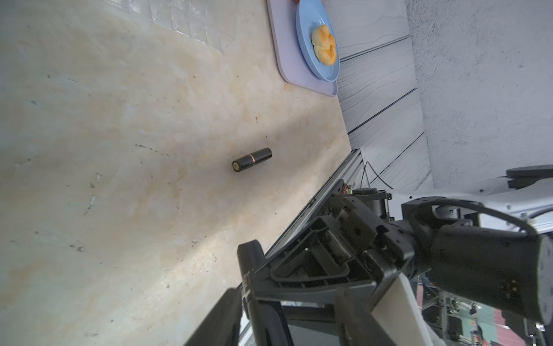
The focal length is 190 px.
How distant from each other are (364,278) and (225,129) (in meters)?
0.264

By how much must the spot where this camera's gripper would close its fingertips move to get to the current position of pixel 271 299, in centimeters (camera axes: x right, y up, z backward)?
(-0.7, -1.8, -2.7)

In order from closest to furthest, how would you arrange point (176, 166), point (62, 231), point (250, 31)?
point (62, 231) < point (176, 166) < point (250, 31)

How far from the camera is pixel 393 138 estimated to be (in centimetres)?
68.7

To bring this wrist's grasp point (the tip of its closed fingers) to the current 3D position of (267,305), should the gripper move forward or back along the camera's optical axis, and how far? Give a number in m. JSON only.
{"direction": "forward", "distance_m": 0.025}

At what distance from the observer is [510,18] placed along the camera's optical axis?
1.473 feet

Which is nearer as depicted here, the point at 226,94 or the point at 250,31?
the point at 226,94

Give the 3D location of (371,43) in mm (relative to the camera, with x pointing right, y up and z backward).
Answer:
(272, 403, -595)

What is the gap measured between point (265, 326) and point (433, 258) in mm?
151

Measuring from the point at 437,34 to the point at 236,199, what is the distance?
66.8 cm

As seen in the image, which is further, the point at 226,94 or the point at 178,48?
the point at 226,94

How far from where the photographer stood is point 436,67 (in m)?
0.549

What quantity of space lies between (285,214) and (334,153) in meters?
0.284

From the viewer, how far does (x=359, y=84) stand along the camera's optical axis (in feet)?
2.161

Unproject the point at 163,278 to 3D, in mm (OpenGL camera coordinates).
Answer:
(-139, -103, -224)

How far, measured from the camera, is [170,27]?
0.826 feet

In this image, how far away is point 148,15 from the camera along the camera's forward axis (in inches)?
9.18

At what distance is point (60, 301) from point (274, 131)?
1.119 feet

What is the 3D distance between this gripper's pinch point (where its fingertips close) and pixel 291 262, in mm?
54

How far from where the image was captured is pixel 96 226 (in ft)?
0.608

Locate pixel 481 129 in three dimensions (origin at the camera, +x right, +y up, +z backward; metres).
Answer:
(0.568, 0.147, -0.553)

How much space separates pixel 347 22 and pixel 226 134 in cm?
56.9

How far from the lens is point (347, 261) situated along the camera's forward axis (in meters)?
0.139

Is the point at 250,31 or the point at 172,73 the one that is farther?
the point at 250,31

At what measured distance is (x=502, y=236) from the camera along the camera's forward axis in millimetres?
145

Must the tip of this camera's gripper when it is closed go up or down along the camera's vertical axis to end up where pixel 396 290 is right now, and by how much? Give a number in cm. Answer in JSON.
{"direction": "down", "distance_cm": 1.8}

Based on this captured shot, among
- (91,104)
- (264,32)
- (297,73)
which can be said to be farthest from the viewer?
(297,73)
